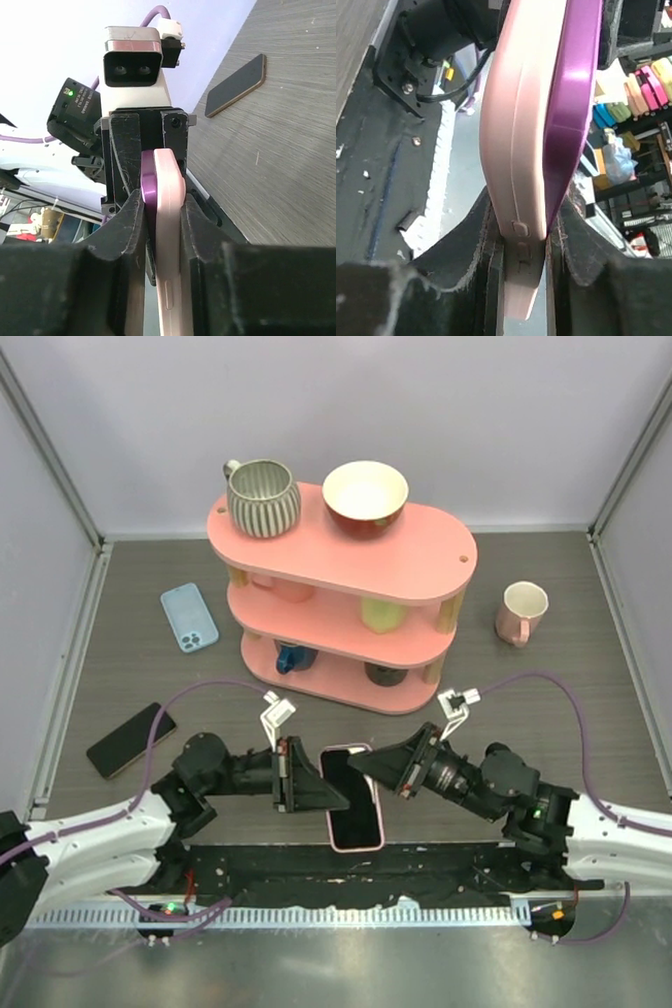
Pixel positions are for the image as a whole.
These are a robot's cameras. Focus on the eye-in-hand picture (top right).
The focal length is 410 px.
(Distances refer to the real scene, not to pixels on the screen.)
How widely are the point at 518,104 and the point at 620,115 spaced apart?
432.8 cm

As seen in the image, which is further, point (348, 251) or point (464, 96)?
point (464, 96)

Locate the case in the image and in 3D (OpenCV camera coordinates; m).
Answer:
(521, 102), at (0.003, -0.012, 0.071)

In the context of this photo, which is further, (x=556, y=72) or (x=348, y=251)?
(x=348, y=251)

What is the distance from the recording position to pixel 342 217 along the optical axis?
0.994ft

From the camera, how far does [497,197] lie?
0.273 ft

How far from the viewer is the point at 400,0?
1.509 feet

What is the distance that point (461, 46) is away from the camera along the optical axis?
438 mm

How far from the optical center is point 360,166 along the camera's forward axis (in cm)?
33.4

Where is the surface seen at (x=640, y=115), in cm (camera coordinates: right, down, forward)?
(147.9, -56.3, 426.3)

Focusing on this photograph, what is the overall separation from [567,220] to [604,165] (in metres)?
3.15

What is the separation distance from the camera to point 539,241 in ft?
0.32

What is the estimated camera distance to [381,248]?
12.72 inches

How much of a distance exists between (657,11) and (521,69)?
11.6 cm

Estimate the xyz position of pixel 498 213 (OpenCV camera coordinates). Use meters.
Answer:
(-0.001, 0.010, 0.088)

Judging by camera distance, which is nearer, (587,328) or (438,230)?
(587,328)

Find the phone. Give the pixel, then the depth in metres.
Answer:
(575, 51), 0.078 metres

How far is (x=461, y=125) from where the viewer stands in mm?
494

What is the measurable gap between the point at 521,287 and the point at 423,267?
46mm
